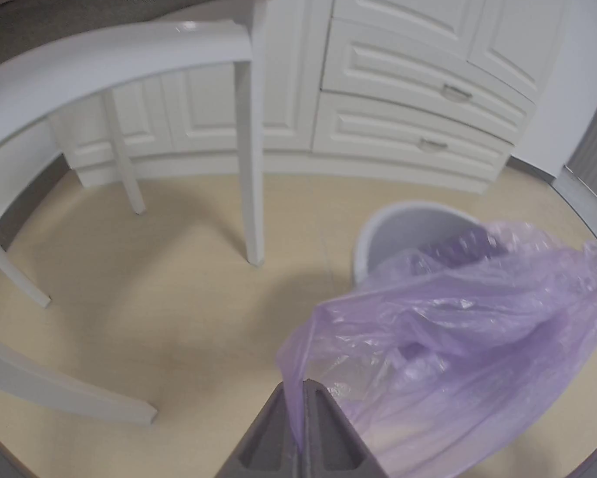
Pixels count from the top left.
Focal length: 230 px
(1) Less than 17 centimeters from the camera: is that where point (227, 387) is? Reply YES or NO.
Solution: NO
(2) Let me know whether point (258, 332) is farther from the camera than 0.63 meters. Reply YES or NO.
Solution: NO
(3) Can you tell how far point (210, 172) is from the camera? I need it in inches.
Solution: 26.7 inches
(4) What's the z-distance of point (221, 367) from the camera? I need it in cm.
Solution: 30.1 centimeters
